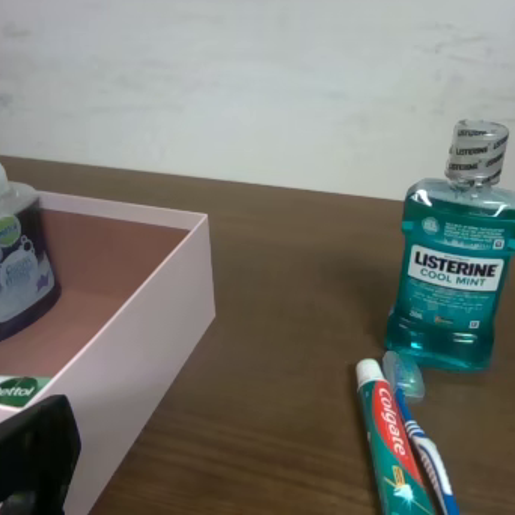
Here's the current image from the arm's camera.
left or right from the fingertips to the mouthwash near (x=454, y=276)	right
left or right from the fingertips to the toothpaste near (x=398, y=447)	right
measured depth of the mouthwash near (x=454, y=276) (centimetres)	31.7
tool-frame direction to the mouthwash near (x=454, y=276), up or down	down
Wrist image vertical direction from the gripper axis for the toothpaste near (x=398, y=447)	down
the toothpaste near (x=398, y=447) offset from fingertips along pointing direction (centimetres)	12.9
